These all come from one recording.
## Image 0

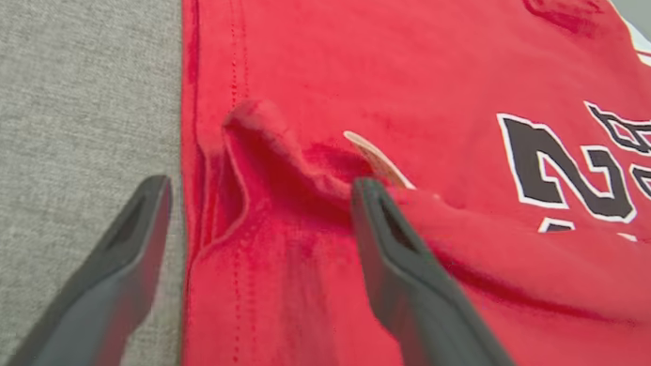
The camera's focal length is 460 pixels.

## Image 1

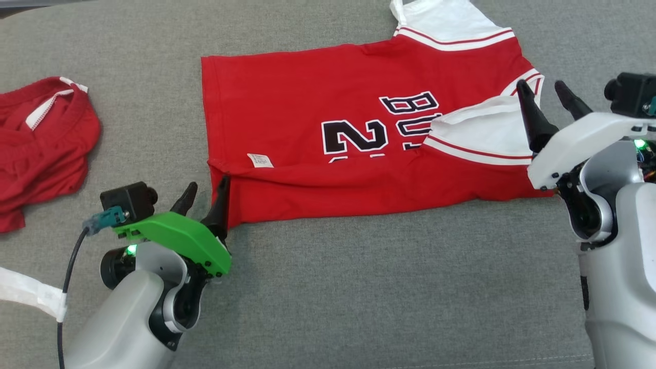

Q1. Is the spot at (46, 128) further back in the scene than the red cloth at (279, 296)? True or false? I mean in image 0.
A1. False.

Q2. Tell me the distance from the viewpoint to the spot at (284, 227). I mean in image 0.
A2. 14.5 centimeters.

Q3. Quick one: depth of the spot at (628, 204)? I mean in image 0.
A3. 24.6 centimeters.

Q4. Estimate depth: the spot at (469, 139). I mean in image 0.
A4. 20.3 centimeters.

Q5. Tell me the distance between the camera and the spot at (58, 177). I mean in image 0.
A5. 11.3 centimeters.

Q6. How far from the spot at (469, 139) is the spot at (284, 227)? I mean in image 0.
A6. 9.8 centimeters.

